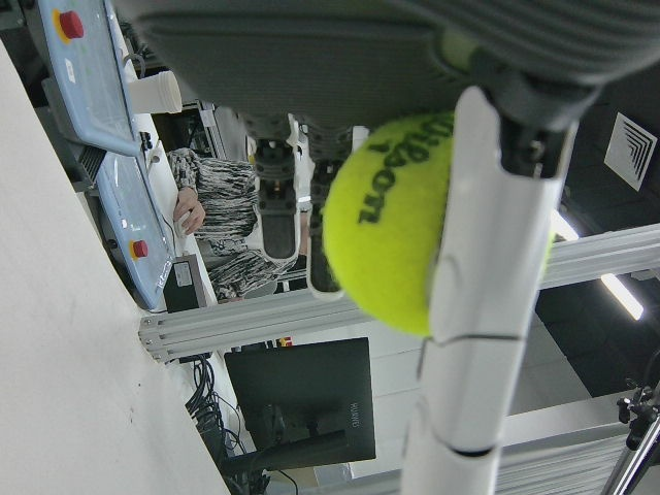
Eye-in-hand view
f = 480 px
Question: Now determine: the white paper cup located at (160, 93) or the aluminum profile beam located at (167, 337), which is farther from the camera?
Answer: white paper cup

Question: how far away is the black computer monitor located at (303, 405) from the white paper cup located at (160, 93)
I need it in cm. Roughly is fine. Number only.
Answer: 77

